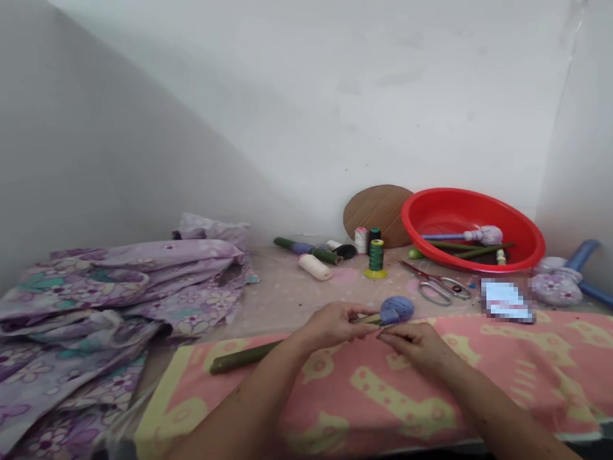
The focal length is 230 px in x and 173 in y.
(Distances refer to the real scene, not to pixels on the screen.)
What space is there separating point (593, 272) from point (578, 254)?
0.077 m

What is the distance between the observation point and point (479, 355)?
0.301 metres

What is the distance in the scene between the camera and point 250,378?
0.893 feet

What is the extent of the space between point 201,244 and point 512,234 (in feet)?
2.681

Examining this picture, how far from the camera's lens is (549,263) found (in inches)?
16.98

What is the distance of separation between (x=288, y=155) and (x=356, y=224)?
36.1cm

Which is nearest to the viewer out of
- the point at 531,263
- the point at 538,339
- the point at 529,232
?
the point at 538,339

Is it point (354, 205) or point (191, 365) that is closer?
point (191, 365)

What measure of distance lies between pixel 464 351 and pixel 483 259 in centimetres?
37.6

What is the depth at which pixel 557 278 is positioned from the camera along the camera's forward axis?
0.360 m

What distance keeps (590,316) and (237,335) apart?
2.116ft

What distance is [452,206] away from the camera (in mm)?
587

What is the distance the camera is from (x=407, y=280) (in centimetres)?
53.3

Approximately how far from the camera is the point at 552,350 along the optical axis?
27.9 centimetres

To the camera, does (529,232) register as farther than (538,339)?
Yes

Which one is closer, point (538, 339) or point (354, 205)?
point (538, 339)

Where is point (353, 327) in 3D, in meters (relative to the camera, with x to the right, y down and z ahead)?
(0.066, 0.173, 0.308)

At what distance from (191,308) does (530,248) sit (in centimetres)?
81.1

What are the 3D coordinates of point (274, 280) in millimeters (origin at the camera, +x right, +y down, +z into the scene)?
(-71, 165, 624)

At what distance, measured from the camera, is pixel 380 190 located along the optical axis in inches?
26.92

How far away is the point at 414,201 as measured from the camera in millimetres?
598

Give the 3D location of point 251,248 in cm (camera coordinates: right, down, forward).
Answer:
(-16.9, 8.0, 84.9)

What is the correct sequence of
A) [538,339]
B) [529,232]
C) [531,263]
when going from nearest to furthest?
[538,339] → [531,263] → [529,232]
